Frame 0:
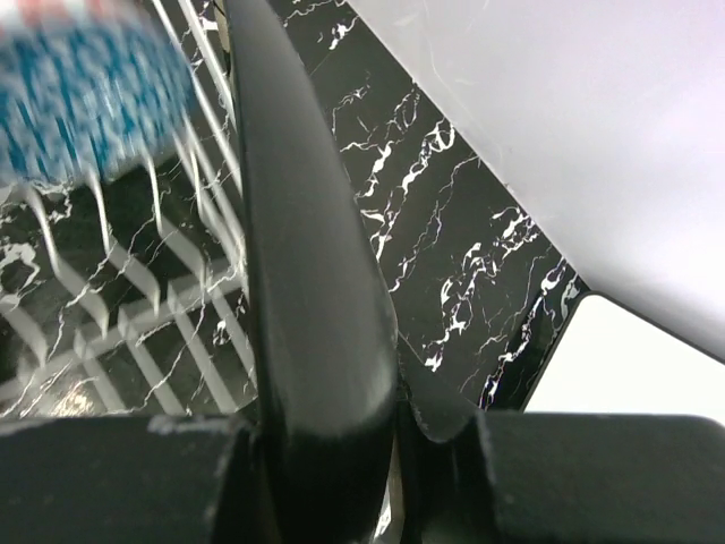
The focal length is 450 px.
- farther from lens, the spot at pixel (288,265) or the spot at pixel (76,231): The spot at pixel (76,231)
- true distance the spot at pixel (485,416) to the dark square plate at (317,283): 1.7 in
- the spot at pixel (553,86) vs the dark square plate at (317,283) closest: The dark square plate at (317,283)
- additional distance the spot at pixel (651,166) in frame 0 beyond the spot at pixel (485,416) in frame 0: 12.5 in
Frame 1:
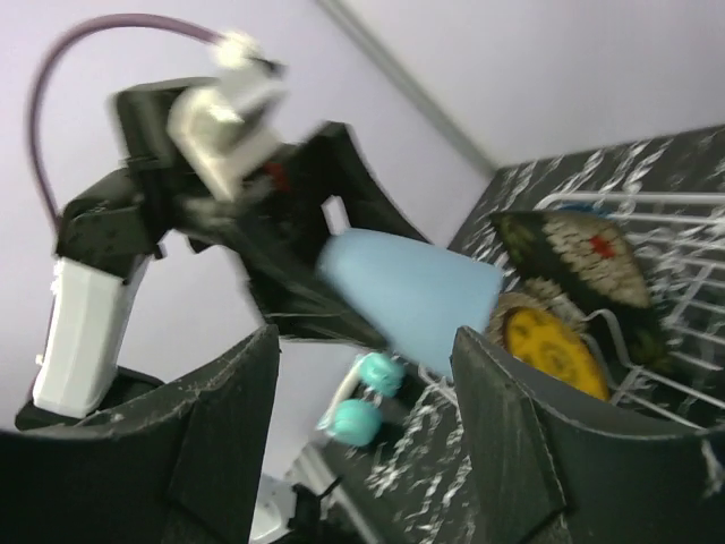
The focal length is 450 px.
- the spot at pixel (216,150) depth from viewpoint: 9.9 in
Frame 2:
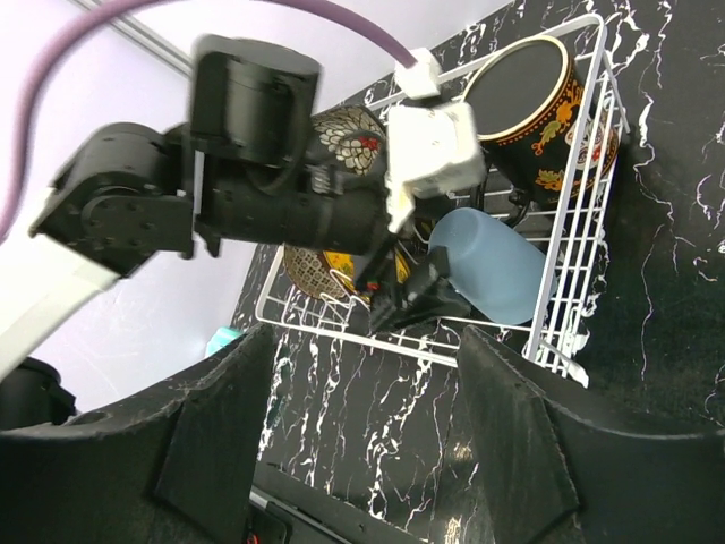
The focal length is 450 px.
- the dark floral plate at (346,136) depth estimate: 19.3 in
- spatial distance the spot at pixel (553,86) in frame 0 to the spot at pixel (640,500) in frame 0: 14.8 in
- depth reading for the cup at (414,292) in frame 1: 9.9 in
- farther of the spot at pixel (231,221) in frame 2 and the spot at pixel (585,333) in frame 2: The spot at pixel (585,333) in frame 2
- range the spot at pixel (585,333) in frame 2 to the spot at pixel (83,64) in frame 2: 36.5 in
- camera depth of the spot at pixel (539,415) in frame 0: 1.3 in
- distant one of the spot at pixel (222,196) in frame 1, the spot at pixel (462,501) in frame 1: The spot at pixel (462,501) in frame 1
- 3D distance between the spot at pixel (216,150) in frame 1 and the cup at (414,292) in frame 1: 5.4 in
